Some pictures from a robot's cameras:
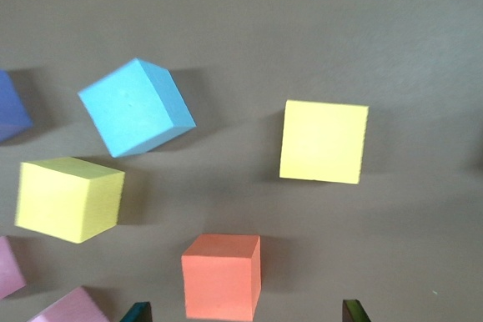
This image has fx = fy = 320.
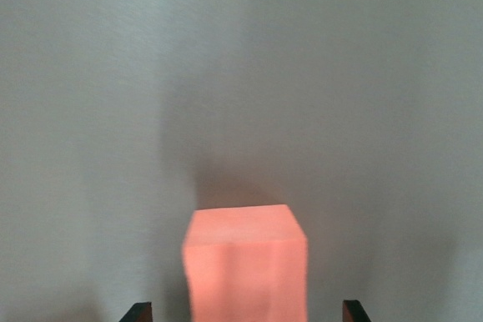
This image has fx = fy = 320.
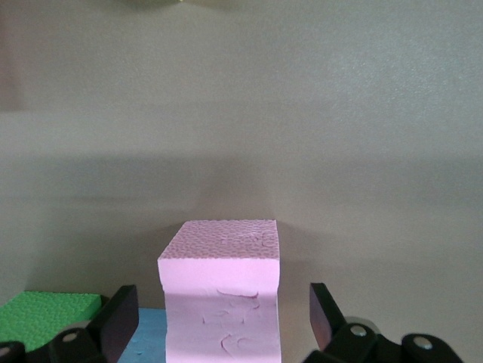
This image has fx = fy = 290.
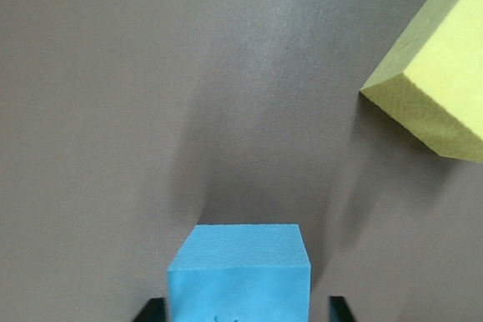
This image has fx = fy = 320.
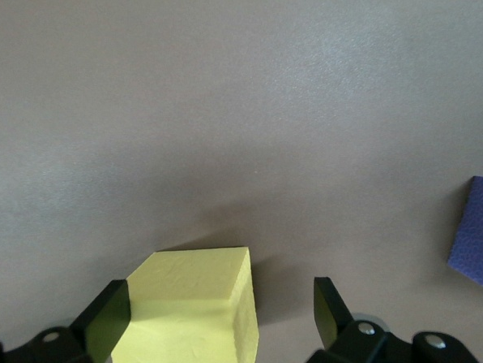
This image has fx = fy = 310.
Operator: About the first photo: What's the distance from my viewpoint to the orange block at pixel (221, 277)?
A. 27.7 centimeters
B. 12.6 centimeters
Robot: A
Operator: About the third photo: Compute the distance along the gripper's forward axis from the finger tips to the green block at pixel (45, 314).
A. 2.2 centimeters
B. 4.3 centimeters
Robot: A
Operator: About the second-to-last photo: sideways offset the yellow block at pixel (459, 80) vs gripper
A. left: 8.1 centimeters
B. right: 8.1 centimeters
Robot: B
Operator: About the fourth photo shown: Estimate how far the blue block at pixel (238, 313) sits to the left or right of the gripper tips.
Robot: Left: 0.2 centimeters
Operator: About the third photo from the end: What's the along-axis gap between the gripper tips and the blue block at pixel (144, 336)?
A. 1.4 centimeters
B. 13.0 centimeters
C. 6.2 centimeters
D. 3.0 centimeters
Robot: A
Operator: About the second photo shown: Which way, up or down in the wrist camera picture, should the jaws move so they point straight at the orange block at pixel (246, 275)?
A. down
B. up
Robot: B
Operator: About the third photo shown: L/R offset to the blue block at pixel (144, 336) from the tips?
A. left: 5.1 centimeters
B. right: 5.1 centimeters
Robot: A
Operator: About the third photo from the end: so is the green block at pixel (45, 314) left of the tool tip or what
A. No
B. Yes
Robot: B
